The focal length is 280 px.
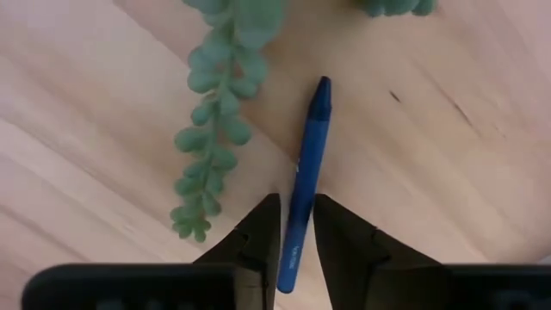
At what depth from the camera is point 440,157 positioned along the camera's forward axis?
4.04 inches

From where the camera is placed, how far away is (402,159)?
0.103 metres

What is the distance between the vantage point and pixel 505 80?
94 mm

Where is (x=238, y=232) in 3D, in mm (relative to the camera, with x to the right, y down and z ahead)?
(-9, 20, 72)

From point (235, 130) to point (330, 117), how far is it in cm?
3.2

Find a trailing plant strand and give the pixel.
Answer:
(211, 137)

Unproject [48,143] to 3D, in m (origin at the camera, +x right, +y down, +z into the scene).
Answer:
(-0.079, -0.005, 0.098)

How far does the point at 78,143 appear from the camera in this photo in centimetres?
9.8

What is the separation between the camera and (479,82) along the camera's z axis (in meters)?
0.094

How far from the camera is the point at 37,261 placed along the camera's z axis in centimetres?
11.5

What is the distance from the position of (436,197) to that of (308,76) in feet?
0.228

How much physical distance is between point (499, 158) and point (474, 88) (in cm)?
3.1

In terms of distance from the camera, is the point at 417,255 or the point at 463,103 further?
the point at 463,103

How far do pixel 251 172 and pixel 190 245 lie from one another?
4.1cm

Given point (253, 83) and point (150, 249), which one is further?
point (150, 249)

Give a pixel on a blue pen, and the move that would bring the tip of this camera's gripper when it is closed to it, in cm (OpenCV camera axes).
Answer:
(307, 164), offset (0.2, -1.6, -1.2)

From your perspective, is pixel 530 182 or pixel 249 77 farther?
pixel 530 182

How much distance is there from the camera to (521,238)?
0.382 feet

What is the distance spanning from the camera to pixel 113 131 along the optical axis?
97 mm
